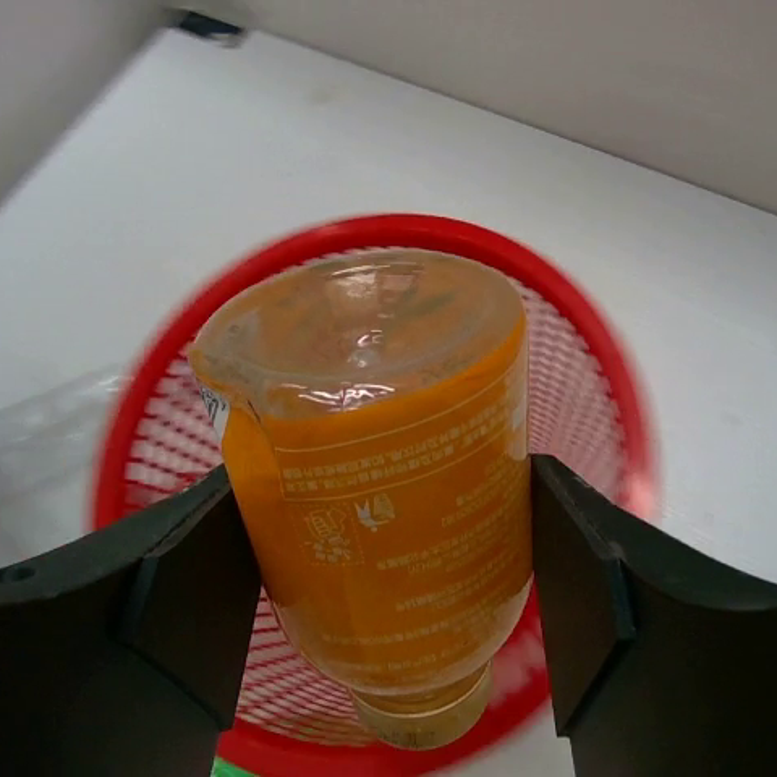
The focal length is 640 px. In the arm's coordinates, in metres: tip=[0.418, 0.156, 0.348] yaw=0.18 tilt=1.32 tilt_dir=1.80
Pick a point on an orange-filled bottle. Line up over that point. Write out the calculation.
Orange-filled bottle: pixel (381, 471)
Going straight down, the gripper lands at: (402, 468)
Offset right in the image ≈ 0.008 m (measured in the arm's xy plane; from this camera angle, the point appears left of the landing spot)
Offset up in the image ≈ -0.017 m
Image right, in the arm's axes = (cos(yaw), sin(yaw)) = (cos(0.18), sin(0.18)) = (0.984, 0.179)
Image up, in the arm's axes = (-sin(yaw), cos(yaw)) = (-0.179, 0.984)
Move = offset right · image right + offset up · image up = 0.008 · (0.984, 0.179) + (-0.017) · (-0.179, 0.984) = (0.011, -0.015) m
Target = tip + move = (0.418, 0.156) + (0.011, -0.015) = (0.429, 0.141) m
Distance to move = √(0.011² + (-0.015)²) = 0.019 m
Lined up already (within 0.02 m)? 0.019 < 0.02, so yes
